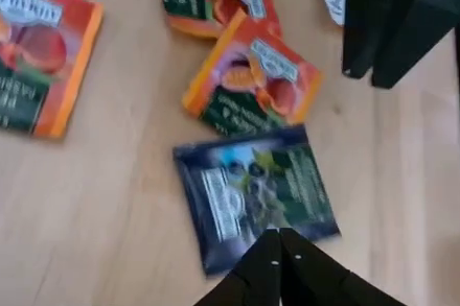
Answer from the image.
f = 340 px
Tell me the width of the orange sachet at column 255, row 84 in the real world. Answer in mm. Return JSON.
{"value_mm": 65}
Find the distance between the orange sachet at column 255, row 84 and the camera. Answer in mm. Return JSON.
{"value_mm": 189}
